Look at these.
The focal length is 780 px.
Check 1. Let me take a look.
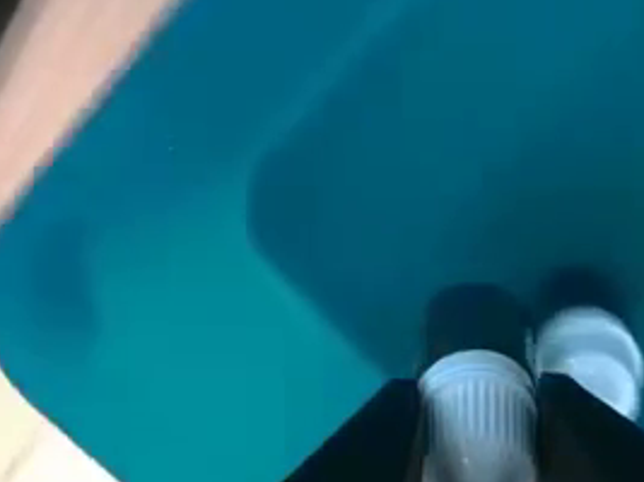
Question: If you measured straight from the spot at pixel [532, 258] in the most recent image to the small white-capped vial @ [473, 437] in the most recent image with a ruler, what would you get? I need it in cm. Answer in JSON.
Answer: {"result_cm": 7.2}

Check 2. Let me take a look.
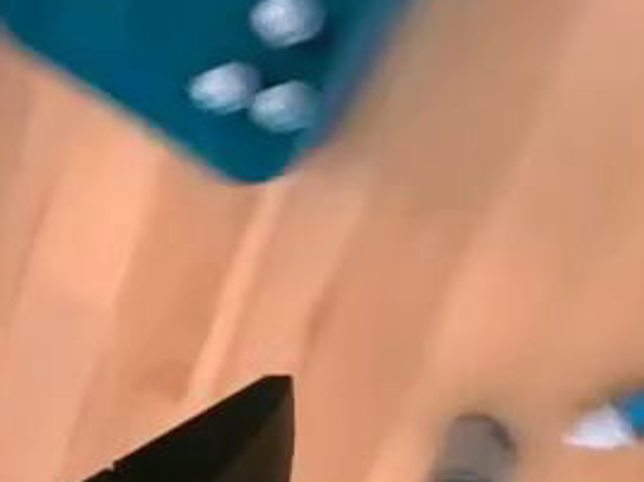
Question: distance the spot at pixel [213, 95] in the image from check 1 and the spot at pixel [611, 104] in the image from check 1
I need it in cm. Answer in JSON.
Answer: {"result_cm": 7.4}

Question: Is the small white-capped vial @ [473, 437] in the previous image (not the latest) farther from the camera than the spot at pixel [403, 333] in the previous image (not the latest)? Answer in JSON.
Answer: {"result": false}

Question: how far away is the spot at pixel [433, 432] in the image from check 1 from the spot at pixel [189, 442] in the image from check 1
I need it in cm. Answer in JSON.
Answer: {"result_cm": 4.6}

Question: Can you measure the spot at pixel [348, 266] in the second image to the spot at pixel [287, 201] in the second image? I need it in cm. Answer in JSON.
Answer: {"result_cm": 3.9}

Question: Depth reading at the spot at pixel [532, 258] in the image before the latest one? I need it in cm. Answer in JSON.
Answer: {"result_cm": 15.8}

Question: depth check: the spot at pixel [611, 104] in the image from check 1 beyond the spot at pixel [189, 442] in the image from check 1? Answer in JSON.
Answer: {"result": true}

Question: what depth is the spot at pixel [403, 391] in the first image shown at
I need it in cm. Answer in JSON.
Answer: {"result_cm": 9.8}

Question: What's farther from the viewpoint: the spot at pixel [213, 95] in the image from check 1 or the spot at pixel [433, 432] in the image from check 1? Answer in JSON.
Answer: {"result": "spot at pixel [213, 95] in the image from check 1"}

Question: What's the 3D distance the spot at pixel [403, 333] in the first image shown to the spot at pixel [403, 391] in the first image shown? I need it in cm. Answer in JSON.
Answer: {"result_cm": 7.1}

